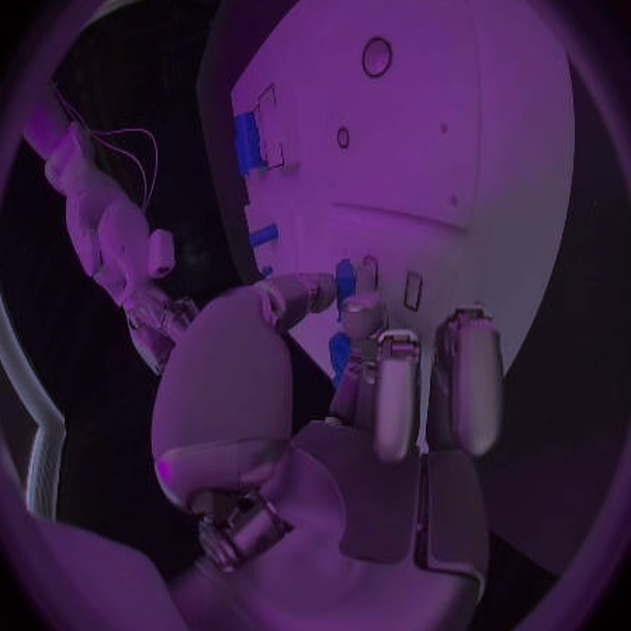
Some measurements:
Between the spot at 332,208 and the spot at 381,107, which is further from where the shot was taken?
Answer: the spot at 332,208
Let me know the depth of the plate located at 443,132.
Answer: 66 millimetres
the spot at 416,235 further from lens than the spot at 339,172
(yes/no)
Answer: no
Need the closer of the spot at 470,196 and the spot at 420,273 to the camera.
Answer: the spot at 470,196
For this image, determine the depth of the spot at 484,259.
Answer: 77 millimetres
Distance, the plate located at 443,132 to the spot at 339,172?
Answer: 81 millimetres
